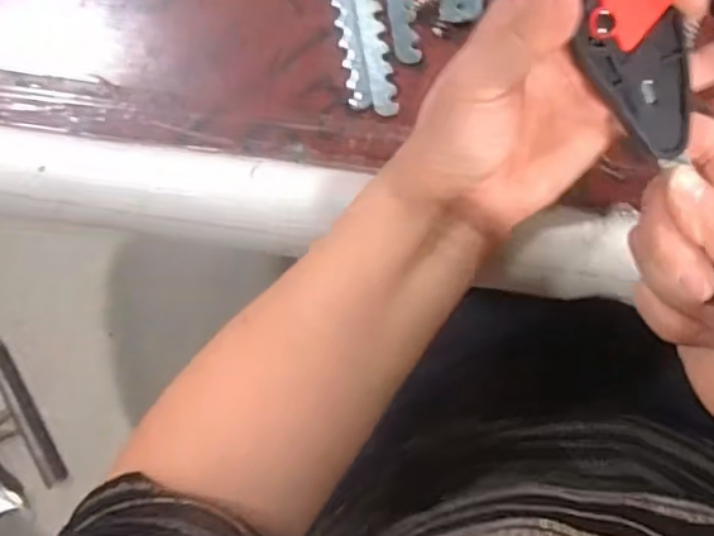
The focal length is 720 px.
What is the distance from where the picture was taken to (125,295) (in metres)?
1.21

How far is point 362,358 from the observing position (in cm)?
31.7

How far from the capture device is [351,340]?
0.31 meters

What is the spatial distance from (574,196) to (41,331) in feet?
3.31

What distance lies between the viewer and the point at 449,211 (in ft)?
0.96

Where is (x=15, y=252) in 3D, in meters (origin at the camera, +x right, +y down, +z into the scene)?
(-0.461, -0.040, 1.189)

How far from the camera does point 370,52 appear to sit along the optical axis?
365 millimetres

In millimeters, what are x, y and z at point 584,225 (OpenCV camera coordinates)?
(113, -21, 341)

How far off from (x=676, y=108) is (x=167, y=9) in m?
0.27

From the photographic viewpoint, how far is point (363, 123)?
368 millimetres

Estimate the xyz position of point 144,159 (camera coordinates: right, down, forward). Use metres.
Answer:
(-0.099, -0.057, 0.389)

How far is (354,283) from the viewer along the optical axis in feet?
1.01

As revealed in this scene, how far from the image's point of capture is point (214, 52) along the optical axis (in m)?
0.39

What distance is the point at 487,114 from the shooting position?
10.16 inches
